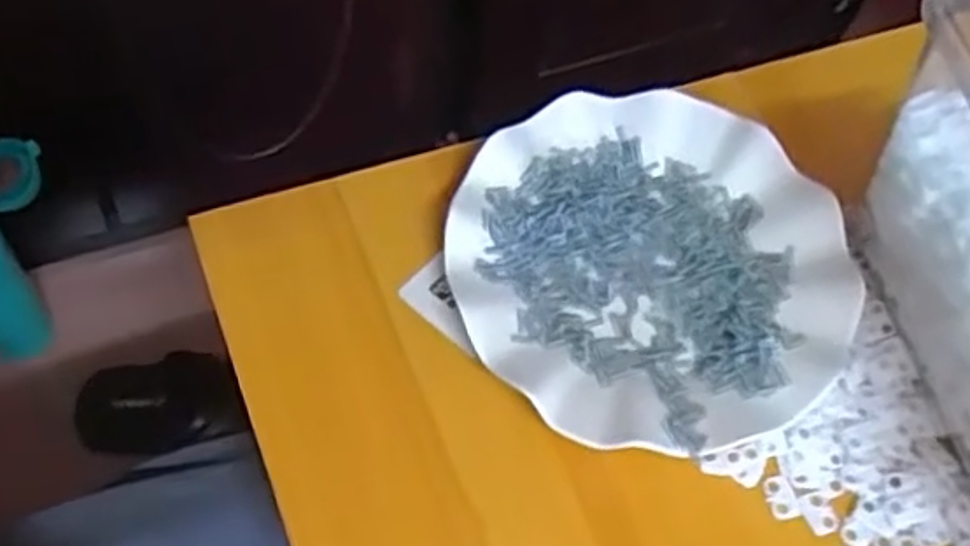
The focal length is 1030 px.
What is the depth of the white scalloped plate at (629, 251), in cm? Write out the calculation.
Endpoints: (444, 272), (862, 275)
True size ~ 19.5 cm
Apparent size = sqrt((862 - 444)**2 + (275 - 272)**2) = 418 px
Distance = focal length * true size / apparent size = 1030 * 19.5 / 418 = 48.1 cm
